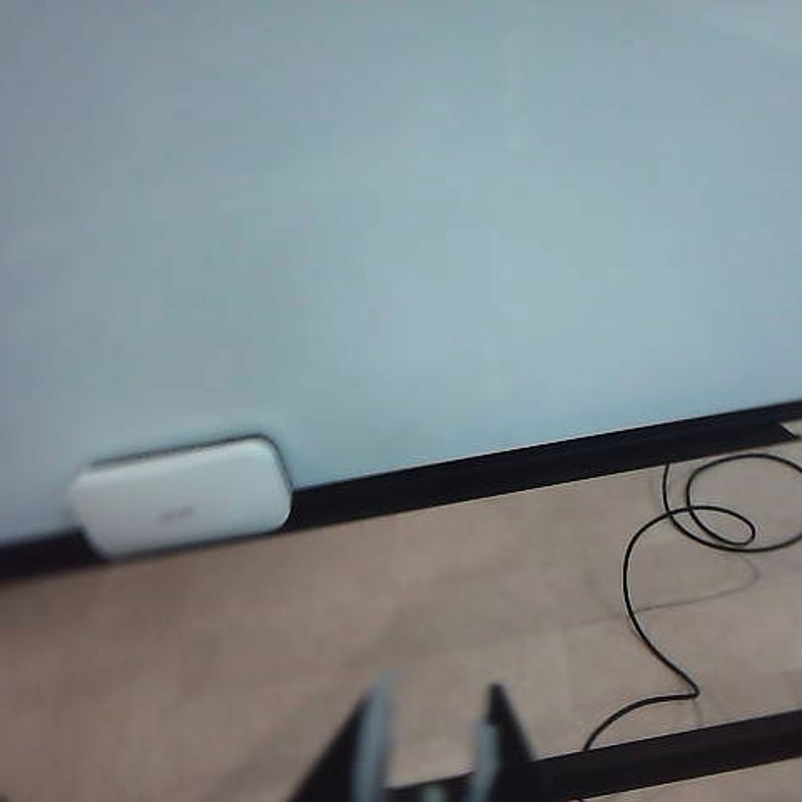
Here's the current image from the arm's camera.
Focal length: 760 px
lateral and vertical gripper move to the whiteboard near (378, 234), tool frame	7.2cm to the left / 6.4cm down
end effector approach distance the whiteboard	35.0cm
